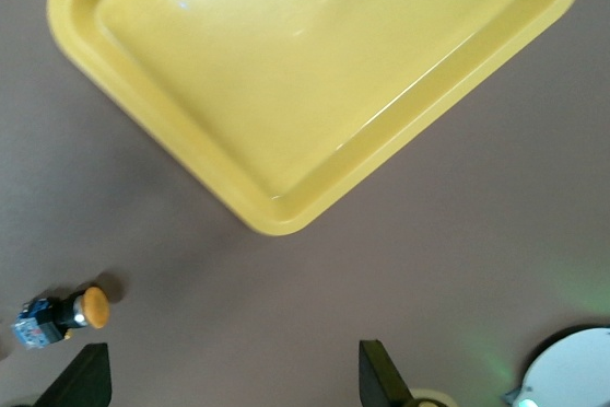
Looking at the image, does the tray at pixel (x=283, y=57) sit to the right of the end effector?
yes
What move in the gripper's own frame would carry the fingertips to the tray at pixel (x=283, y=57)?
2.9 cm right, 14.9 cm up, 19.4 cm forward
